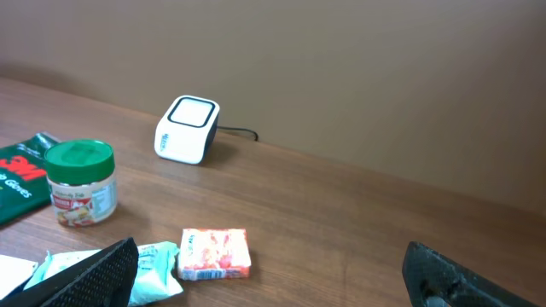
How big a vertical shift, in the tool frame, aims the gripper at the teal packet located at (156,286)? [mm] 132 mm down
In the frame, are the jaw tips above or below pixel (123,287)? above
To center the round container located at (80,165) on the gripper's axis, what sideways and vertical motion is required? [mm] 201 mm left, then 62 mm down
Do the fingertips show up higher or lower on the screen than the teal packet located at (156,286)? higher
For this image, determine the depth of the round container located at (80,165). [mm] 289 mm
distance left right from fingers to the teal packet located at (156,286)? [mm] 98 mm left
